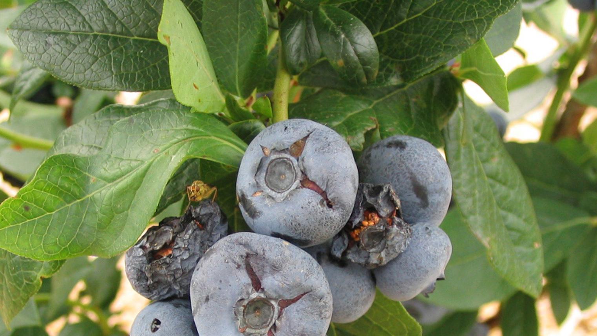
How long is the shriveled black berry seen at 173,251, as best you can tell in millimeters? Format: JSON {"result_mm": 14}
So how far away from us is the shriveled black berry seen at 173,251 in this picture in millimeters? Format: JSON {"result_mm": 108}
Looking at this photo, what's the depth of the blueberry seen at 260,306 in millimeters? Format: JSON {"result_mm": 100}
